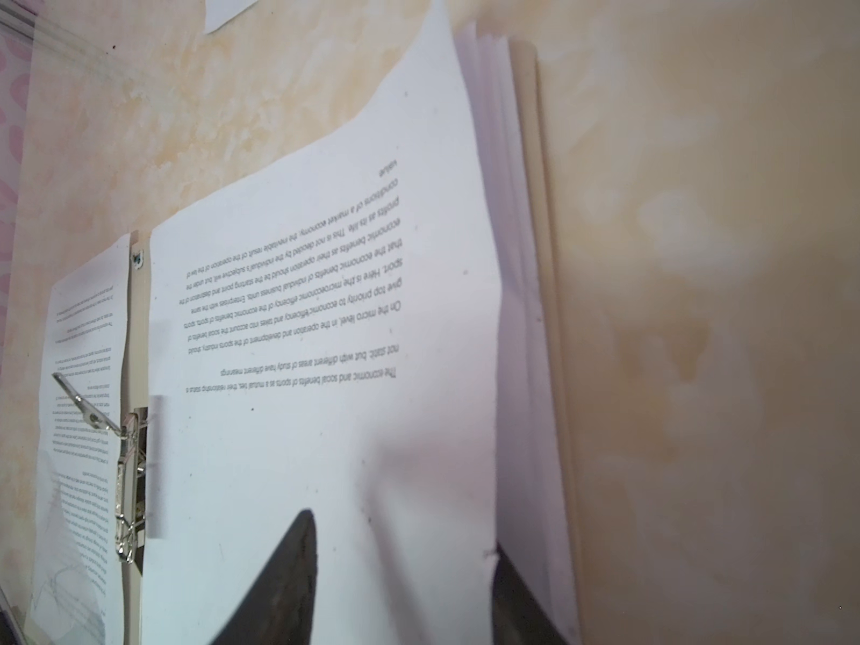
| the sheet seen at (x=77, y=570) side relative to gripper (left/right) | Left |
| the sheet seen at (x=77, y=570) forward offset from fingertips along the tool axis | 113mm |
